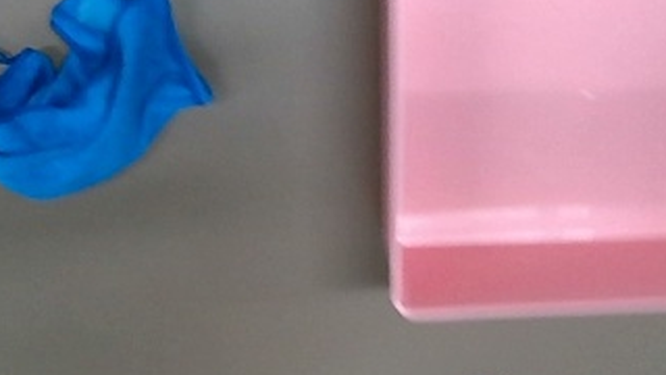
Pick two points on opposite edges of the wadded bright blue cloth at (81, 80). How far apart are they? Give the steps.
Physical size ≈ 12.8 cm
Opposite edges: (58, 4), (111, 175)
Size in the image = √((111 − 58)² + (175 − 4)²) = 179 px
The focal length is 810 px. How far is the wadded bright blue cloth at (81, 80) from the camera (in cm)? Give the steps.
Distance = focal length × physical size ÷ size in the image = 810 × 12.8 ÷ 179 = 57.9 cm
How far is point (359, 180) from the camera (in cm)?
60.5
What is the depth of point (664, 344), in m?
0.64
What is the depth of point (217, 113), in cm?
59.6
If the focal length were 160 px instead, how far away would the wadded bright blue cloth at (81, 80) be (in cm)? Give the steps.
Distance = focal length × physical size ÷ size in the image = 160 × 12.8 ÷ 179 = 11.4 cm
